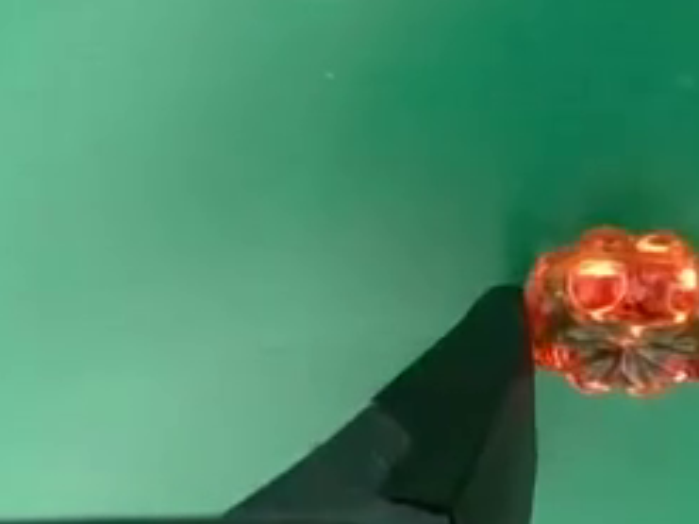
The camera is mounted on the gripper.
Depth to pixel 1,454, please.
145 mm

Tell me how far into the scene the orange trinket @ 626,310 sits, measured from the camera.
100 mm

For this image, determine the depth of pixel 448,395.
79 mm

Please determine how far apart pixel 490,485 and the orange trinket @ 626,310 are.
37 mm

